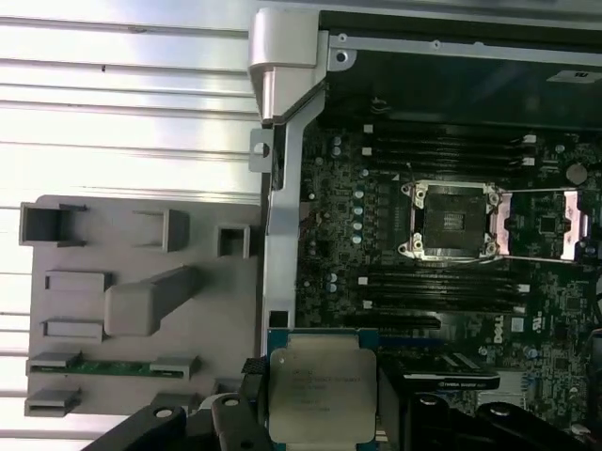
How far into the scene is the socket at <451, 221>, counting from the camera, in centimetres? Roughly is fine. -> 35
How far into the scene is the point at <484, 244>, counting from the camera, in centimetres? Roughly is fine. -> 35
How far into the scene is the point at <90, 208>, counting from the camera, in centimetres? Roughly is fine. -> 35
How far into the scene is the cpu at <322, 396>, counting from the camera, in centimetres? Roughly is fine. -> 14
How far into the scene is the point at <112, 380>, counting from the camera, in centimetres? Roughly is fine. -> 35
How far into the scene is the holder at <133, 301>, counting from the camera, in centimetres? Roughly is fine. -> 22
